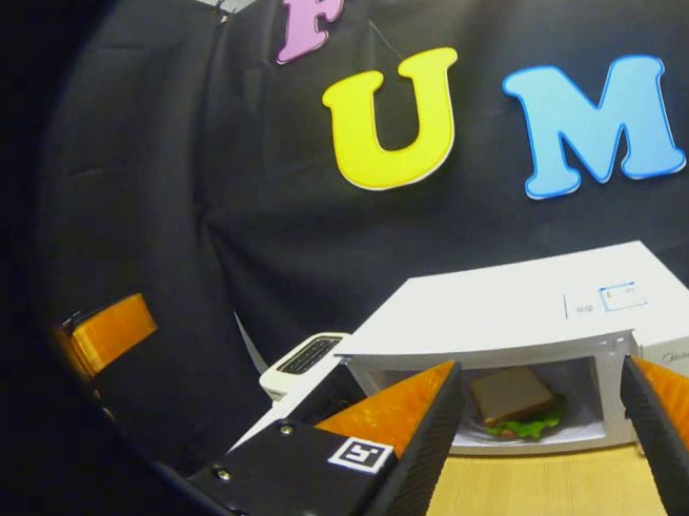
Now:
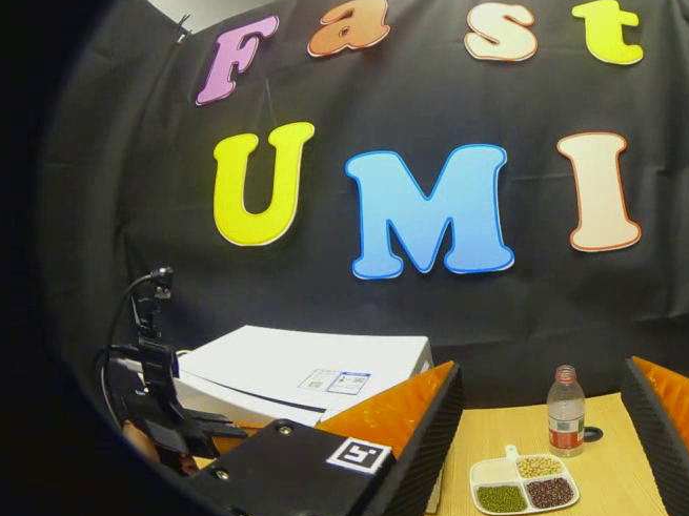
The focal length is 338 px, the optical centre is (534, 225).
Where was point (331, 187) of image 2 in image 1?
[484, 110]
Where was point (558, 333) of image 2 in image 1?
out of view
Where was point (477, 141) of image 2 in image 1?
[632, 53]
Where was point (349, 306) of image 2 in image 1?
[523, 233]
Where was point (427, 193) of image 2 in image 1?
[596, 103]
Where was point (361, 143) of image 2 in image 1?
[511, 63]
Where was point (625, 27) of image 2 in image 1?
out of view
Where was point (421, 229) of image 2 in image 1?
[595, 138]
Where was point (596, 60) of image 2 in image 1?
out of view
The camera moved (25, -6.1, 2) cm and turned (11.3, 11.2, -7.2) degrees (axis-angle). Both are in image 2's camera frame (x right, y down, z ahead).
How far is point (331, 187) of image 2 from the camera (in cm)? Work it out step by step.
Match in image 1: (484, 110)
Lens distortion: too large to triangulate
Depth by eye ≈ 63.5 cm
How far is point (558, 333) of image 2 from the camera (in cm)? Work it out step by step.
Match in image 1: out of view, so can't triangulate
Depth by eye ≈ 71.8 cm
